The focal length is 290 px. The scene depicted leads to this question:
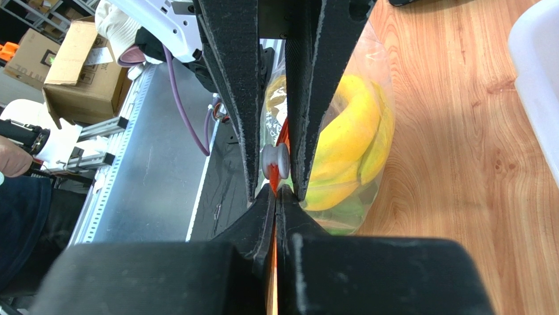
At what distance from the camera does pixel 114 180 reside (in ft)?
2.373

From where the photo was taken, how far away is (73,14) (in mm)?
3889

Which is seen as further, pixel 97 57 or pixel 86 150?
pixel 97 57

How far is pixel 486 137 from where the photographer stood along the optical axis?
300 mm

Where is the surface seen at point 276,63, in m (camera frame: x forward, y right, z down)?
(0.540, -0.005, -0.177)

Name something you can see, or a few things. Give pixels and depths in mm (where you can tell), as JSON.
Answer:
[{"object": "slider", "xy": [275, 162], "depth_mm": 123}, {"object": "bananas", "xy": [348, 131]}]

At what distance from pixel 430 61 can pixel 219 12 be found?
14.45 inches

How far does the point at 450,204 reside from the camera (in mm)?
295

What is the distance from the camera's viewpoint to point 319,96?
10.1 cm

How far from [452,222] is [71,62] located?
133.7 cm

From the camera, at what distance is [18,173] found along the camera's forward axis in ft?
2.597

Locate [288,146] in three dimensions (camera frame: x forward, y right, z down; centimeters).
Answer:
(12.9, 0.4, -0.5)

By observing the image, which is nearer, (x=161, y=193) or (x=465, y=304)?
(x=465, y=304)

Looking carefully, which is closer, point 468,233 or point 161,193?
point 468,233

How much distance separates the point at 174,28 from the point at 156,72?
1.732 ft

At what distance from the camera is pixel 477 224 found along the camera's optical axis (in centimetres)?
27.6

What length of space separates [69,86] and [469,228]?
132.6cm

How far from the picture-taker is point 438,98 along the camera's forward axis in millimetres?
346
